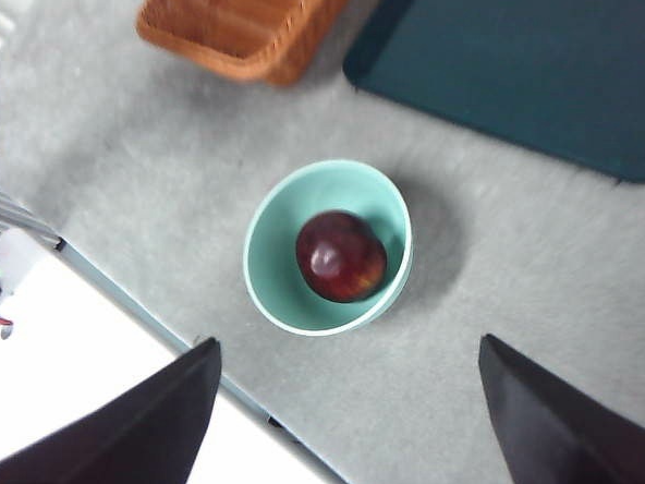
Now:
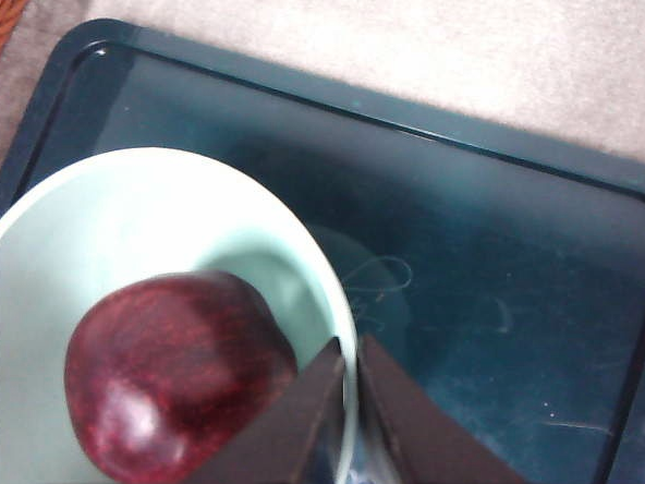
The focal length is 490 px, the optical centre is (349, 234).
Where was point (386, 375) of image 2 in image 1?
on the gripper
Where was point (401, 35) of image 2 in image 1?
out of view
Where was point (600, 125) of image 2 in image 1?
out of view
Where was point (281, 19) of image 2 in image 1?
out of view
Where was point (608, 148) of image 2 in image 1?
out of view
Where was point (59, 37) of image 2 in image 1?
out of view
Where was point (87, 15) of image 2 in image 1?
out of view
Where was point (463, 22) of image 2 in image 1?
out of view
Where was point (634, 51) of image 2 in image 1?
out of view
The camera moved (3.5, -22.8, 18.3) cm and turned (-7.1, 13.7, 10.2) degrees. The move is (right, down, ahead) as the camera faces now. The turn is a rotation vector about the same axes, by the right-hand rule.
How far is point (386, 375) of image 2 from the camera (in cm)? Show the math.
Same point in image 1: it moves with the camera, so can't triangulate
Depth by eye ≈ 9.8 cm
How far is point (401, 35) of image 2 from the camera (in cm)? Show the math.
Same point in image 1: out of view, so can't triangulate
Depth by eye ≈ 19.2 cm
